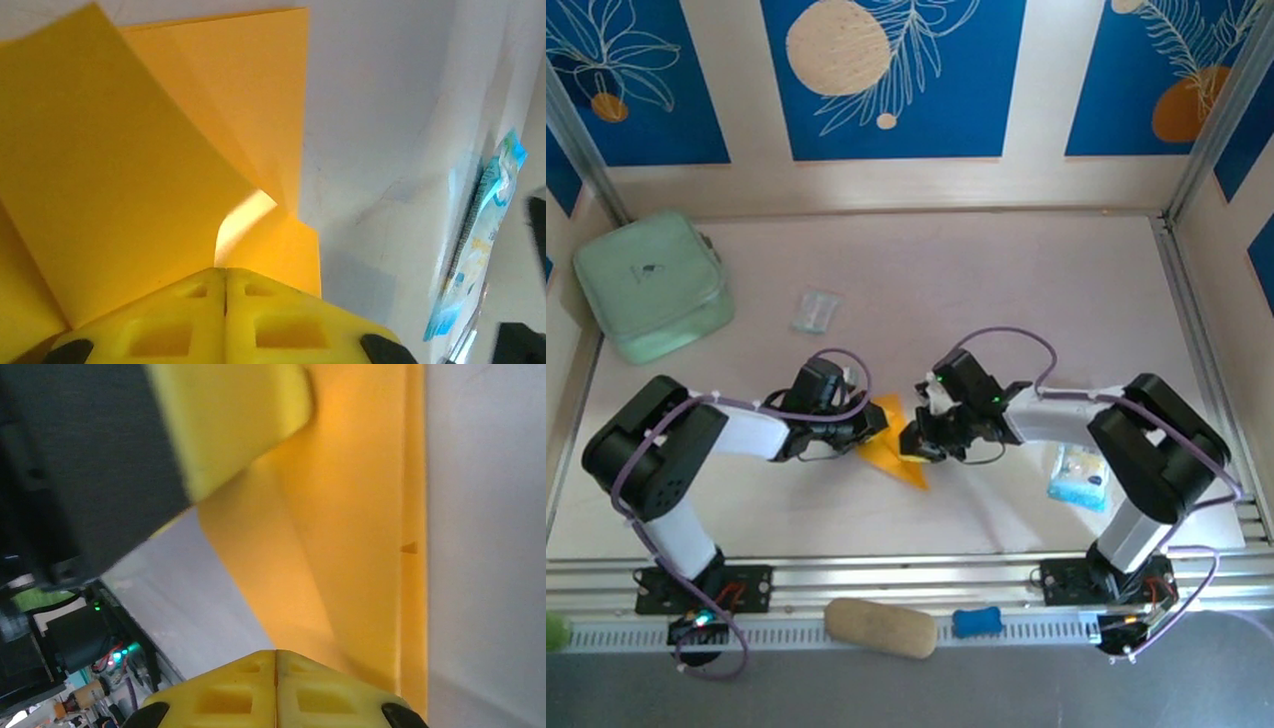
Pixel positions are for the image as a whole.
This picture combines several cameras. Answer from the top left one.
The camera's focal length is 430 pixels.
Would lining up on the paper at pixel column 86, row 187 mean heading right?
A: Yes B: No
B: No
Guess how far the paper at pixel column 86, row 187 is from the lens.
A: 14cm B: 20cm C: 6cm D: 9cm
C: 6cm
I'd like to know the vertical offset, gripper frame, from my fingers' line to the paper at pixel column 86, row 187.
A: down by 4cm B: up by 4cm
B: up by 4cm
